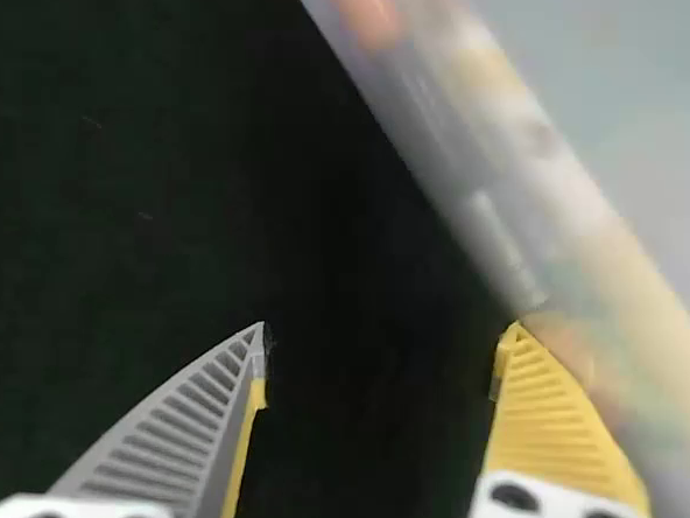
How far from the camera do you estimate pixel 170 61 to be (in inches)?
6.86

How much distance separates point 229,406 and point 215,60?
0.124m

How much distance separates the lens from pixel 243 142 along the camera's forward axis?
0.177 metres

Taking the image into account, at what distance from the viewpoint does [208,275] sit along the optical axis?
16.5 cm

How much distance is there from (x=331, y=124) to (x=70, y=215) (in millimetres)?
90

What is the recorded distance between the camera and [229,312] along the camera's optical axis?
164 millimetres

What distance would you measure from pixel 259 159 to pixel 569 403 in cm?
12.1

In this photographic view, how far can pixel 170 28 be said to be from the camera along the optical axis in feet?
0.575

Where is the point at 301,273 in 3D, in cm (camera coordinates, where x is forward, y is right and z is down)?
(17.3, -1.4, 0.5)

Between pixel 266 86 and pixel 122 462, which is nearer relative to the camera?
pixel 122 462

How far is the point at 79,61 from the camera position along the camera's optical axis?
164 millimetres

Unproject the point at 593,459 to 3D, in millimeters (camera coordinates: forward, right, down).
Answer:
(87, 41, 33)

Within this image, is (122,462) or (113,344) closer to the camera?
(122,462)

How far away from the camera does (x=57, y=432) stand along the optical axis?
14.5 cm

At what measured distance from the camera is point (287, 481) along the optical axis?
160 mm

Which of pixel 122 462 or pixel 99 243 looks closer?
pixel 122 462

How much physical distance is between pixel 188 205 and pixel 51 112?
0.048 meters

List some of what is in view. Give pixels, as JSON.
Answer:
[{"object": "pouch", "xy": [514, 208]}]
